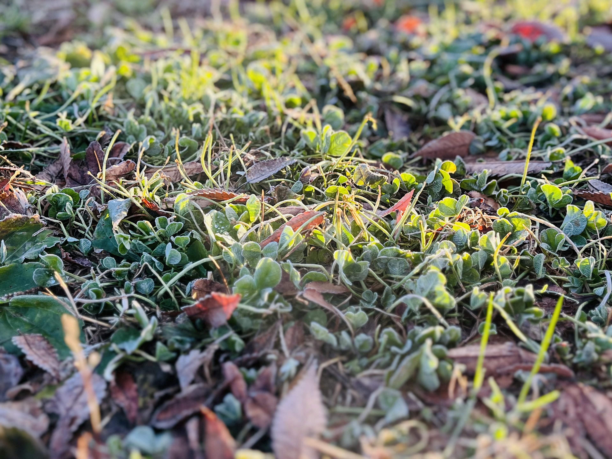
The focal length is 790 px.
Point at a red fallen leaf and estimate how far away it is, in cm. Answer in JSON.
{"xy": [296, 224], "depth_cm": 39.8}
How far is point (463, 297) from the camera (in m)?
0.379
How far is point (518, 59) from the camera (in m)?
0.622
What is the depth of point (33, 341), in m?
0.366
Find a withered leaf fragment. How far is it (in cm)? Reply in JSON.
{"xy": [447, 146], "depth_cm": 49.0}
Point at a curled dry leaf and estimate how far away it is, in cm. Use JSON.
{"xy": [504, 360], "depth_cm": 35.4}
